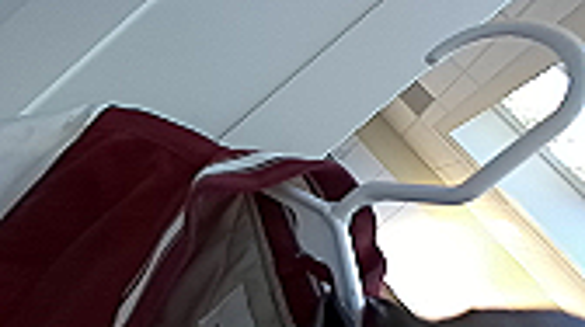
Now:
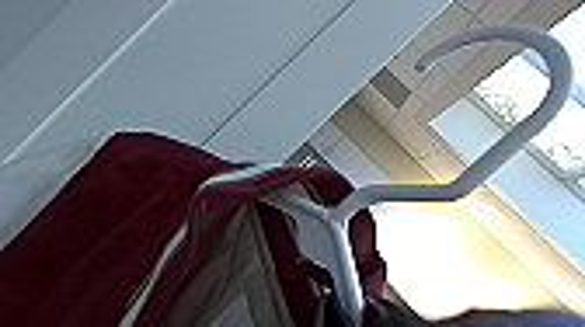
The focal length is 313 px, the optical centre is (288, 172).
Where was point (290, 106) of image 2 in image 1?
[323, 102]
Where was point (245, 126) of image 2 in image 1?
[267, 124]
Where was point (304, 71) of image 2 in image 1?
[342, 61]
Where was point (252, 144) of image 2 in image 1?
[274, 145]
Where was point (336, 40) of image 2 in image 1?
[383, 25]
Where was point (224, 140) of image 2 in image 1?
[241, 139]
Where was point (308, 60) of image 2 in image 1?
[347, 48]
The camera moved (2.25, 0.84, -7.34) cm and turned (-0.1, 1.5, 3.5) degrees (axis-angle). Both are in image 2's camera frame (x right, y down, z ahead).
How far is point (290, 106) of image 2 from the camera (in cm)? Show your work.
Same point in image 1: (323, 102)
Lens distortion: small
Without the rotation = (323, 102) rotated by (0.1, -1.5, -3.5) degrees = (310, 100)
Disparity in x = 310 - 290 = 20 px
Pixels from centre = 310 - 288 = 22 px
Depth = (focal length * move right - pixels from centre * move ahead) / disparity = (313 * 2.25 - 22 * (-7.34)) / 20 = (704.25 - (-161.48)) / 20 = 865.73 / 20 = 43.3 cm
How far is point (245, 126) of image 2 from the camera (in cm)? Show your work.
Same point in image 1: (267, 124)
Lens distortion: small
Without the rotation = (267, 124) rotated by (0.1, -1.5, -3.5) degrees = (256, 125)
Disparity in x = 256 - 245 = 11 px
Pixels from centre = 256 - 288 = -32 px
Depth = (focal length * move right - pixels from centre * move ahead) / disparity = (313 * 2.25 - (-32) * (-7.34)) / 11 = (704.25 - 234.88) / 11 = 469.37 / 11 = 42.7 cm
